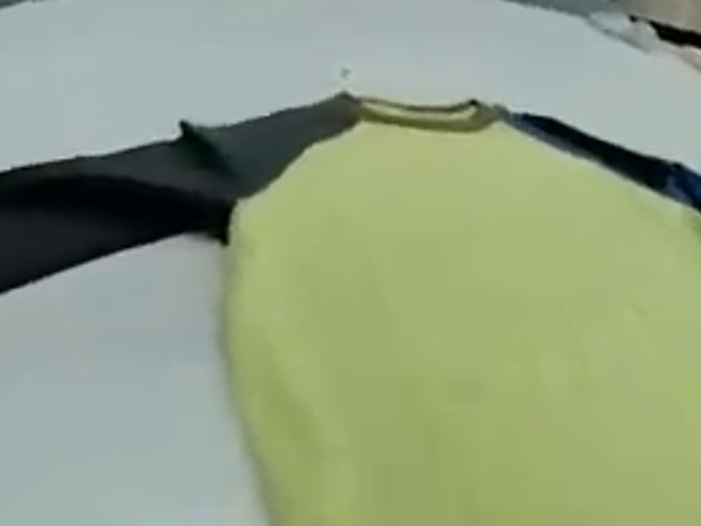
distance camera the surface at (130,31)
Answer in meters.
0.63 meters
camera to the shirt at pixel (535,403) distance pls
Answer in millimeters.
219 millimeters
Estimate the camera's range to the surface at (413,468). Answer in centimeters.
19 centimeters
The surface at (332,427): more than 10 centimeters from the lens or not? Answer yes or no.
Yes
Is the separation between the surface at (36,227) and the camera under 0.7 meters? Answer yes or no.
Yes
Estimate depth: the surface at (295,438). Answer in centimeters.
20 centimeters
